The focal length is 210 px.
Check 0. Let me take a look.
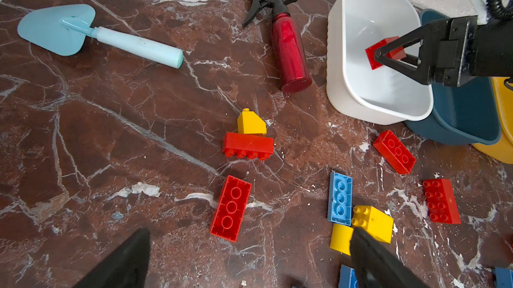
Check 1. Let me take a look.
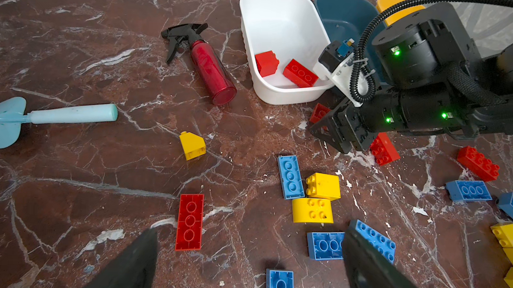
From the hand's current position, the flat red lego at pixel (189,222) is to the left.
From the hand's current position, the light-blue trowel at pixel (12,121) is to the left.
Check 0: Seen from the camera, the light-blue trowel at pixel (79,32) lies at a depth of 26.1 centimeters.
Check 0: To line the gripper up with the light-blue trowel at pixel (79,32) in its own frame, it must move 6.0 centimeters up.
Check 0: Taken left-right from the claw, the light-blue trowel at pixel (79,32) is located 20.5 centimeters left.
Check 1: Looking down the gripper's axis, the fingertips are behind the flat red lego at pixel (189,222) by 13.5 centimeters.
